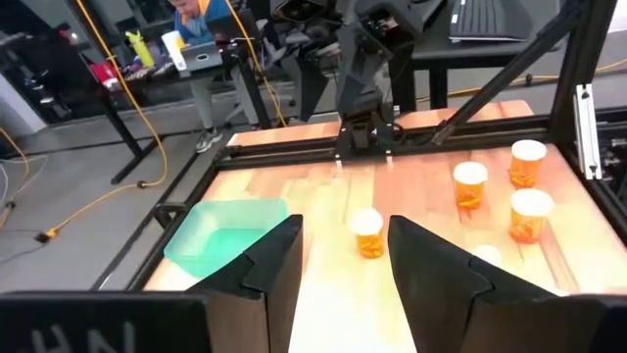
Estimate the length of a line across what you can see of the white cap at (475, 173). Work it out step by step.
True span ≈ 4.8 cm
Edge pixels: (454, 173), (487, 173)
Span in pixels = 487 − 454 = 33 px
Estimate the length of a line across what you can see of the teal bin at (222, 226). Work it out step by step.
True span ≈ 15.8 cm
Edge pixels: (176, 262), (255, 200)
Span in pixels = √((255 − 176)² + (262 − 200)²) = 100 px
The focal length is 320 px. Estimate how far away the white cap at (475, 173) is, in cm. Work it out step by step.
Distance from the camera = focal length × true span / span in pixels = 320 × 4.8 / 33 = 46.5 cm
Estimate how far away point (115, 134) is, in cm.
381.1
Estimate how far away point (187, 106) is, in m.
3.892
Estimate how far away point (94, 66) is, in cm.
221.9
